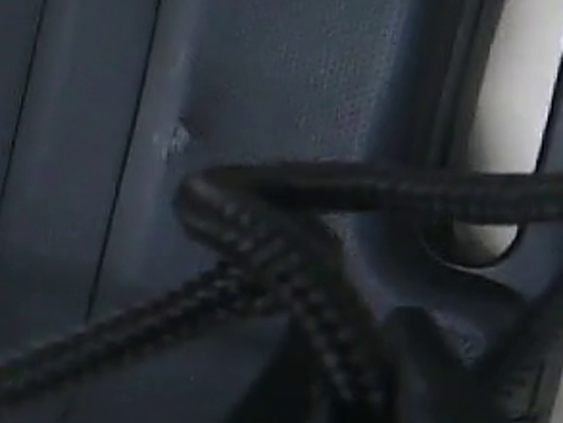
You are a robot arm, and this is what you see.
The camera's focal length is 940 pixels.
Guess how far the surface at (331, 310) is from the lens.
(A) 54mm
(B) 102mm
=> (B) 102mm
The surface at (148, 202) is how far from the surface at (481, 277)?
(A) 88mm
(B) 61mm
(C) 127mm
=> (A) 88mm
How far is the surface at (433, 258) to the surface at (56, 45)?
(A) 120mm
(B) 70mm
=> (A) 120mm
Need depth of the surface at (148, 202) from the camera.
(A) 147mm
(B) 249mm
(C) 86mm
=> (B) 249mm
How far does the surface at (304, 158) lie from the point of view of this shot?
(A) 111mm
(B) 159mm
(C) 228mm
=> (C) 228mm
Which one is deeper in the image, the surface at (433, 258) or the surface at (56, 45)?
(A) the surface at (433, 258)
(B) the surface at (56, 45)
=> (B) the surface at (56, 45)
the surface at (475, 39) further than 360mm from cam
(A) Yes
(B) No
=> (B) No
What's the depth to the surface at (481, 277)?
(A) 124mm
(B) 222mm
(C) 39mm
(D) 69mm
=> (B) 222mm
